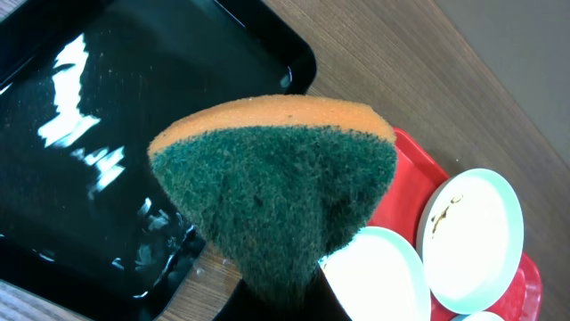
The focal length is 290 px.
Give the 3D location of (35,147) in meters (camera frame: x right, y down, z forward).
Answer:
(-0.182, -0.010, 0.208)

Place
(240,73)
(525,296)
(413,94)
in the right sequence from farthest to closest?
(525,296) > (413,94) > (240,73)

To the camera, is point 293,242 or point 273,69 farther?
point 273,69

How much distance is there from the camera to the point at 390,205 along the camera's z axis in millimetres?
345

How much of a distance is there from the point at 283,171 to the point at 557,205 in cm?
67.1

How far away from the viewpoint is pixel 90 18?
229 millimetres

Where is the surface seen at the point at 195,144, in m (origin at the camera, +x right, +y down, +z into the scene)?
(-0.020, -0.004, 0.063)

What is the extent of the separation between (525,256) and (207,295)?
46.6 centimetres

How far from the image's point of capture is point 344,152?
6.3 centimetres

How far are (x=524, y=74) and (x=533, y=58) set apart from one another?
32 mm

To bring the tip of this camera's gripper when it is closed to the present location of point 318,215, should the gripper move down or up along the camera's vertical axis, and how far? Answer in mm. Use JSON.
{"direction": "up", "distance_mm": 22}

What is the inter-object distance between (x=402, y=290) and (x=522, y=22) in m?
0.39

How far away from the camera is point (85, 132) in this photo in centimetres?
22.2

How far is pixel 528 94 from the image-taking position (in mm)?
468

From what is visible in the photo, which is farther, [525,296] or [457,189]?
[525,296]

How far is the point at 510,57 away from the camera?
432 mm

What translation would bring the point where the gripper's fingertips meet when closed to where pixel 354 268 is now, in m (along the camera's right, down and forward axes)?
(0.076, 0.083, 0.218)

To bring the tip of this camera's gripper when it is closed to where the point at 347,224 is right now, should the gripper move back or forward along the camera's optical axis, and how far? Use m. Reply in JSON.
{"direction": "back", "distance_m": 0.026}

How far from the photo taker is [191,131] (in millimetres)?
64

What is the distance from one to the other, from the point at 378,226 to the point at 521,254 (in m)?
0.27

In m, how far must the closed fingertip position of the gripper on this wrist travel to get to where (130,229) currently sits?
0.18

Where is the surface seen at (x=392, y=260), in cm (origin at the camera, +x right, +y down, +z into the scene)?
(12.2, 11.4, 33.1)

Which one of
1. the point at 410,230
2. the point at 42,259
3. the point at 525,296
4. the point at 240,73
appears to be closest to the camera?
the point at 42,259

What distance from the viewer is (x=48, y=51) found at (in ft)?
0.71

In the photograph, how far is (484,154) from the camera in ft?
1.44

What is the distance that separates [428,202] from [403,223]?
4.0cm

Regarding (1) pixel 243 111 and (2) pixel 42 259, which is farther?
(2) pixel 42 259
